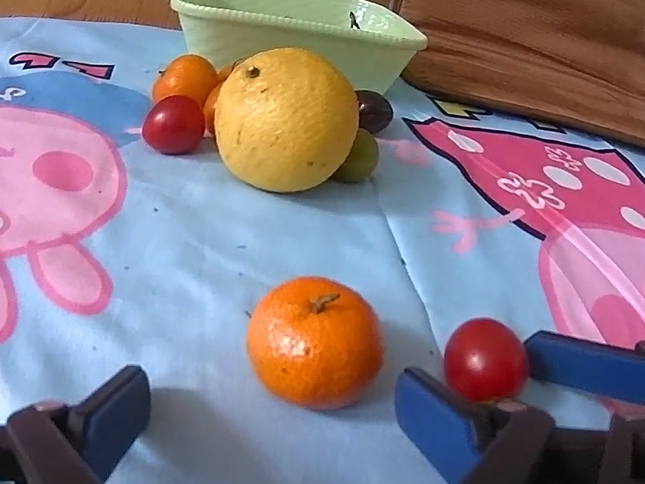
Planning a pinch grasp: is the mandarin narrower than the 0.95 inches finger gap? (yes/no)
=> no
